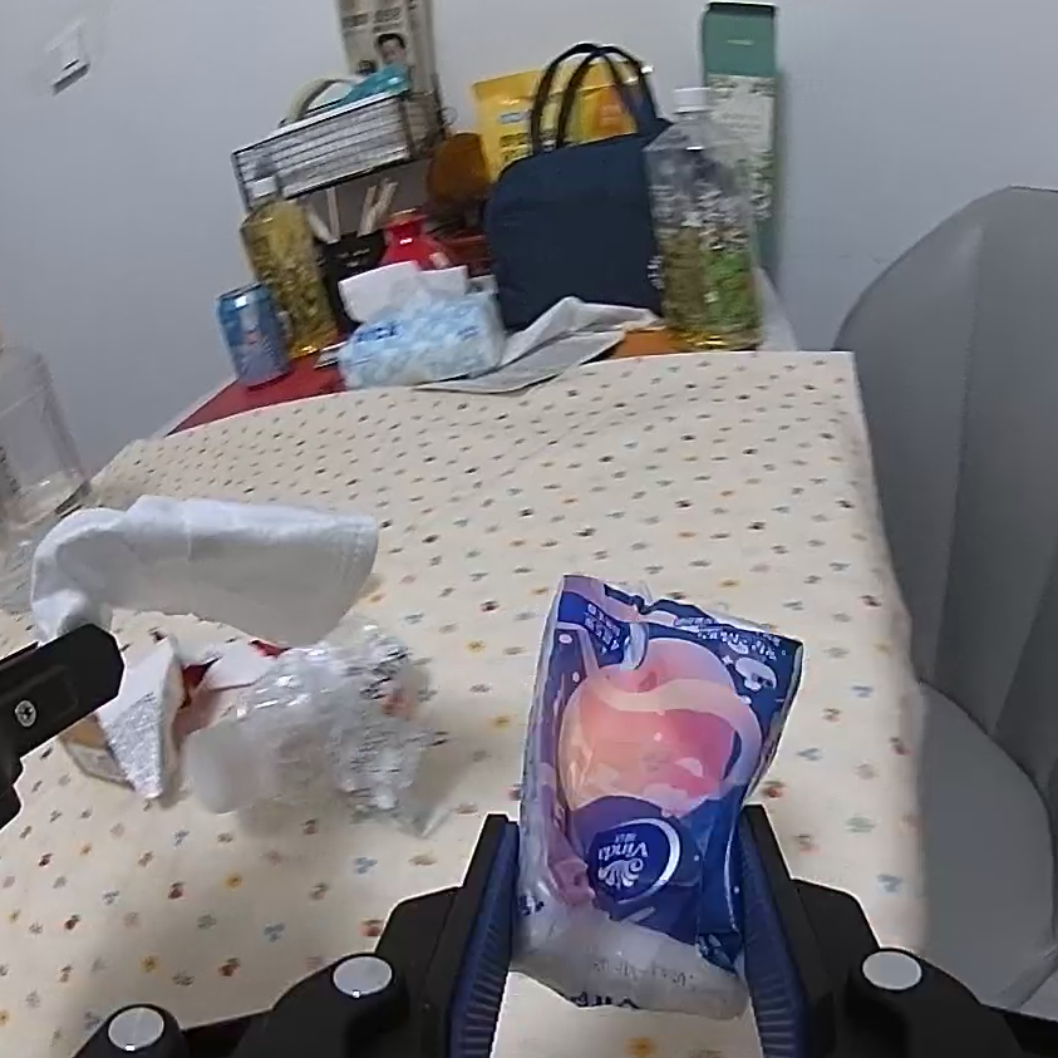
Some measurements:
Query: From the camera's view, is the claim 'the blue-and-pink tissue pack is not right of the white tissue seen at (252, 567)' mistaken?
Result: yes
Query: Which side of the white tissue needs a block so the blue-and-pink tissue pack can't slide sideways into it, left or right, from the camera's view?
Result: right
